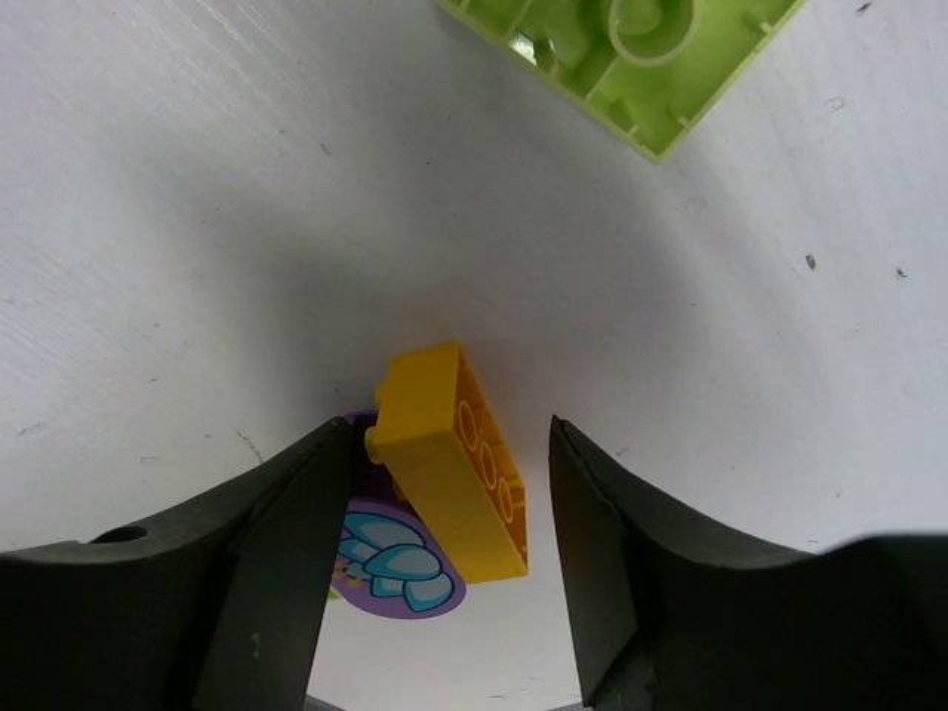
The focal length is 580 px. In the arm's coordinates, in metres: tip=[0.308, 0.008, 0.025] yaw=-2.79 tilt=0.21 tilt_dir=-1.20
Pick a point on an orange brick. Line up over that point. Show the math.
Orange brick: at (448, 461)
Where the gripper would land: (449, 428)
Gap right in the image: about 0.000 m
Gap up in the image: about 0.006 m (measured parallel to the ground, though from here the point appears below the landing spot)
Image right, in the arm's axes = (cos(yaw), sin(yaw)) = (cos(-2.79), sin(-2.79)) = (-0.939, -0.344)
Image up, in the arm's axes = (-sin(yaw), cos(yaw)) = (0.344, -0.939)
Move = gap right * image right + gap up * image up = 0.000 * (-0.939, -0.344) + 0.006 * (0.344, -0.939) = (0.002, -0.006) m
Target = tip + move = (0.308, 0.008) + (0.002, -0.006) = (0.310, 0.002) m
Distance to move = sqrt(0.002^2 + (-0.006)^2) = 0.006 m
Already lined up (within 0.02 m)? 0.006 < 0.02, so yes
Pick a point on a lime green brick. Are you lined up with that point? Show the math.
Lime green brick: at (637, 61)
Where the gripper would land: (449, 428)
Gap right in the image: about 0.030 m
Gap up in the image: about 0.088 m
Image right, in the arm's axes = (cos(yaw), sin(yaw)) = (cos(-2.79), sin(-2.79)) = (-0.939, -0.344)
Image up, in the arm's axes = (-sin(yaw), cos(yaw)) = (0.344, -0.939)
Move = gap right * image right + gap up * image up = 0.030 * (-0.939, -0.344) + 0.088 * (0.344, -0.939) = (0.002, -0.093) m
Target = tip + move = (0.308, 0.008) + (0.002, -0.093) = (0.310, -0.085) m
Distance to move = sqrt(0.002^2 + (-0.093)^2) = 0.093 m
Lined up (within 0.02 m)? 0.093 >= 0.02, so no
